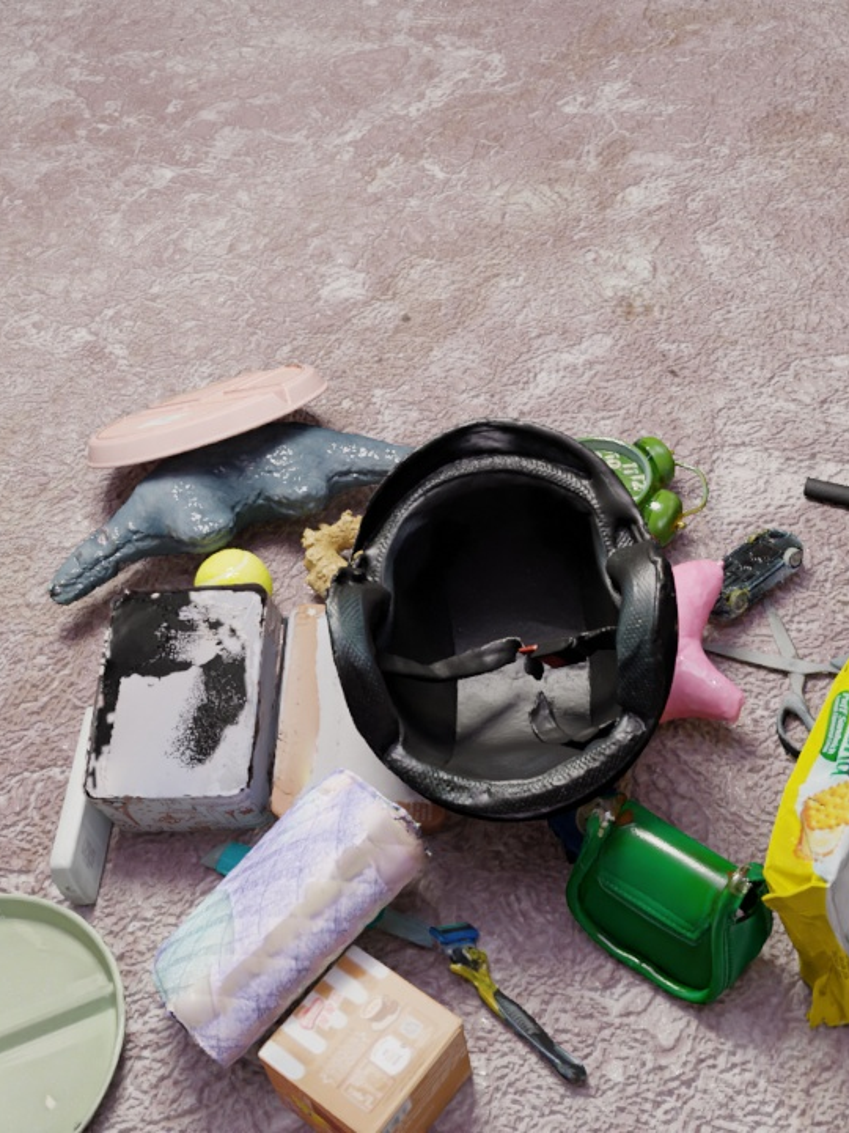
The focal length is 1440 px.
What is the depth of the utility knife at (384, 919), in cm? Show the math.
Edge pixels: (206, 855), (435, 937)
Actual size parallel to the image plane ≈ 17.5 cm
Size in the image = sqrt((435 - 206)^2 + (937 - 855)^2) = 243 px
Depth = focal length * actual size / size in the image = 1440 * 17.5 / 243 = 103.7 cm
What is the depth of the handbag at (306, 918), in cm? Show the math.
Edge pixels: (390, 800), (177, 1022)
Actual size parallel to the image plane ≈ 20.5 cm
Size in the image = sqrt((390 - 177)^2 + (1022 - 800)^2) = 308 px
Depth = focal length * actual size / size in the image = 1440 * 20.5 / 308 = 95.8 cm
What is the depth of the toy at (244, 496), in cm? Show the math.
Edge pixels: (53, 577), (408, 450)
Actual size parallel to the image plane ≈ 33.1 cm
Size in the image = sqrt((408 - 53)^2 + (577 - 450)^2) = 377 px
Depth = focal length * actual size / size in the image = 1440 * 33.1 / 377 = 126.4 cm
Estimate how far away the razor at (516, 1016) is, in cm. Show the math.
Edge pixels: (443, 925), (568, 1084)
Actual size parallel to the image plane ≈ 13.5 cm
Size in the image = sqrt((568 - 443)^2 + (1084 - 925)^2) = 202 px
Depth = focal length * actual size / size in the image = 1440 * 13.5 / 202 = 96.2 cm
